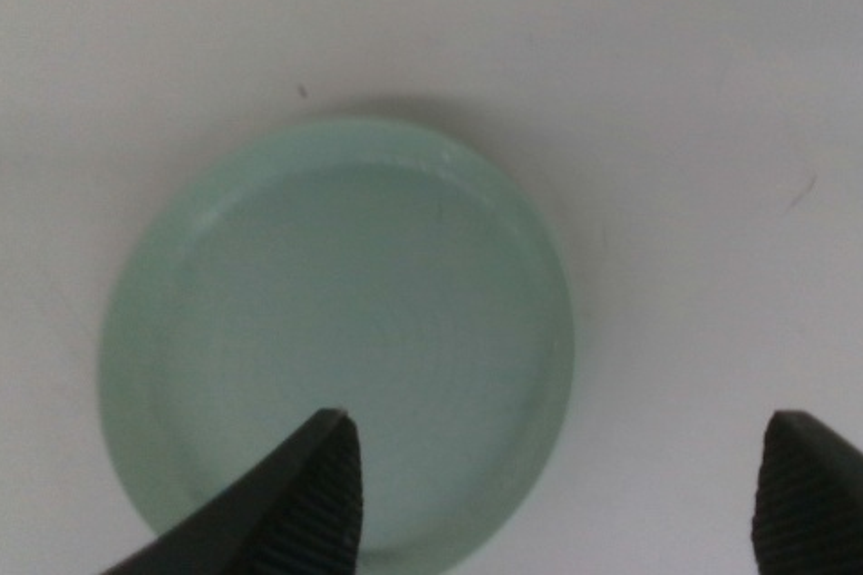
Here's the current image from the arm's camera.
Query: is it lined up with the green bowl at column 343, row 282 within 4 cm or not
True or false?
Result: false
